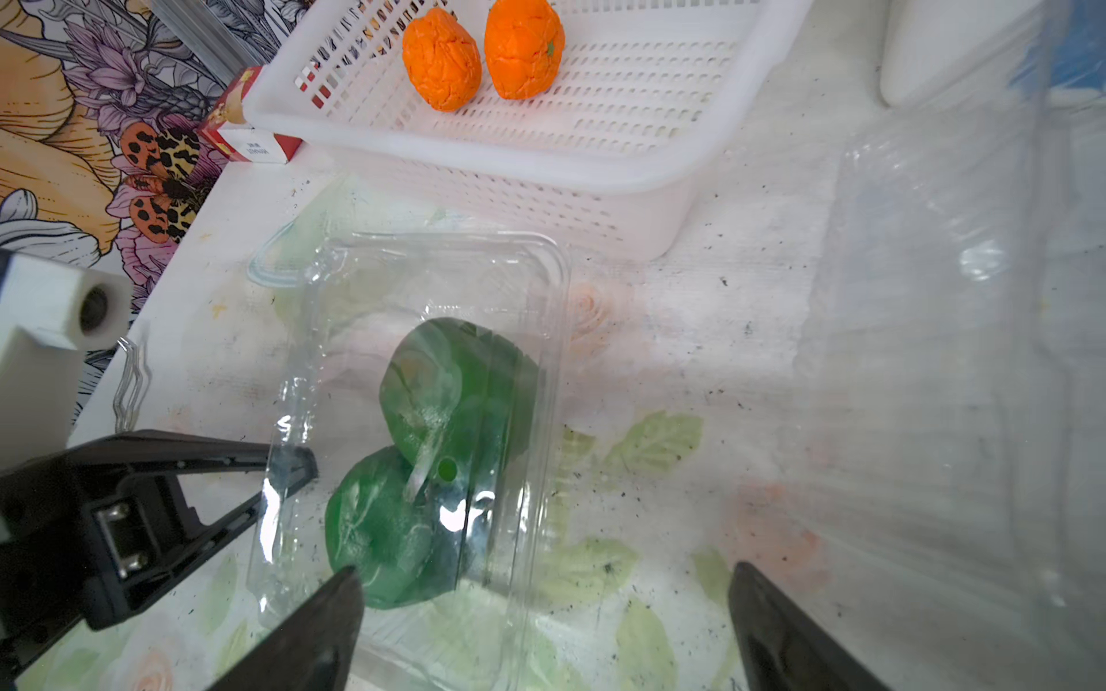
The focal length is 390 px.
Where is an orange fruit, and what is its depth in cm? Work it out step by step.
Position in the image: (439, 46)
Edges: (410, 80), (473, 41)
Size in pixels = sqrt((473 - 410)^2 + (80 - 41)^2) = 74 px
True size ≈ 6.2 cm
Distance = focal length * true size / size in pixels = 390 * 6.2 / 74 = 32.7 cm
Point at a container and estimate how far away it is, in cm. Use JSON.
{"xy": [386, 286], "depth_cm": 31.6}
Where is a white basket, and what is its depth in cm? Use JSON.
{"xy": [689, 59], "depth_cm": 28.8}
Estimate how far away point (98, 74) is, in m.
0.453
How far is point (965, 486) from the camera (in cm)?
15.6
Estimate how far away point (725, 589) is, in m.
0.171
